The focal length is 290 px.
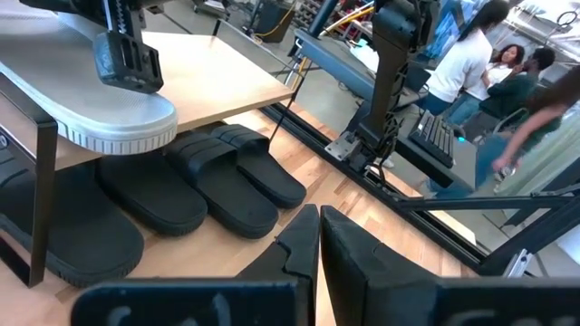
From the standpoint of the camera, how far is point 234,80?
46.0cm

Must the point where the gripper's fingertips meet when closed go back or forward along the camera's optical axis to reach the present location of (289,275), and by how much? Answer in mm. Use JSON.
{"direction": "back", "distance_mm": 51}

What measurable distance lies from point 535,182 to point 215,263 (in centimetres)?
363.6

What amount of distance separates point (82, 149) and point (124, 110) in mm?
42

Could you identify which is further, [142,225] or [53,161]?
[142,225]

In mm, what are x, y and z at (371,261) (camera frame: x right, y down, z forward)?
(17, 21, 64)

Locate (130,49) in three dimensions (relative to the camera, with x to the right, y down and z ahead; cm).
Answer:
(-12.1, -8.6, 21.6)

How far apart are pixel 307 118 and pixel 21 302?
2.286 feet

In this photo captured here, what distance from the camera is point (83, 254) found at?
28.1cm

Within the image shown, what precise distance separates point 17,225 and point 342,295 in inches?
13.34

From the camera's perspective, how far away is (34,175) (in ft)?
0.648

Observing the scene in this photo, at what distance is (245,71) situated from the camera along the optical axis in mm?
502

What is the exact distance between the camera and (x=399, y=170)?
0.873m

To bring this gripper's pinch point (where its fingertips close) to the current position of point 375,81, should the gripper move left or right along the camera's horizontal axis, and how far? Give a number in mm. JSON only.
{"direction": "right", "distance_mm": 137}

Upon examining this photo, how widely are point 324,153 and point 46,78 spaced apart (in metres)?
0.558

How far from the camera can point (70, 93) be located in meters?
0.219

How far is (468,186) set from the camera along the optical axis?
814mm

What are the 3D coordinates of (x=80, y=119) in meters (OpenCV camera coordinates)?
(-0.147, -0.032, 0.201)

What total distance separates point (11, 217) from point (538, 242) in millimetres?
798

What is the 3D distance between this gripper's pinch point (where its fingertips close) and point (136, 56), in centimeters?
19.8

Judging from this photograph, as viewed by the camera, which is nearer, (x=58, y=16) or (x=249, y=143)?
(x=58, y=16)

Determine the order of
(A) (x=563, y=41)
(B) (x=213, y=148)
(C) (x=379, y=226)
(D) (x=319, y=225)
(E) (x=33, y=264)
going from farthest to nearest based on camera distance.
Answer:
(A) (x=563, y=41) > (C) (x=379, y=226) > (B) (x=213, y=148) > (E) (x=33, y=264) > (D) (x=319, y=225)

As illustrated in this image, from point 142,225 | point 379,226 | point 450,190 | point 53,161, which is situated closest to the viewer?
point 53,161

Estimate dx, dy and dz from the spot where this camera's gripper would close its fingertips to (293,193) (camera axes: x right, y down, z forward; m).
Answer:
(-0.009, 0.028, 0.395)

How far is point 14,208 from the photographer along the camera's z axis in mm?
285

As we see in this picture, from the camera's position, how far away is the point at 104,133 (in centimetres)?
20.2
